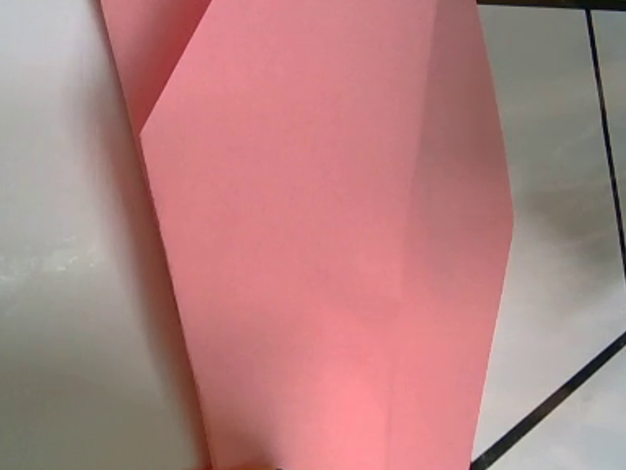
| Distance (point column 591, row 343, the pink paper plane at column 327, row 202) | 11.6 centimetres |
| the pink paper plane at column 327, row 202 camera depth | 10.0 centimetres |
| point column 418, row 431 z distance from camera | 11.8 centimetres |
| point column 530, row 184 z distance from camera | 16.4 centimetres |
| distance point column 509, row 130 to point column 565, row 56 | 4.1 centimetres |
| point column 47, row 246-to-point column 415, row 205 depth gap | 4.4 centimetres |
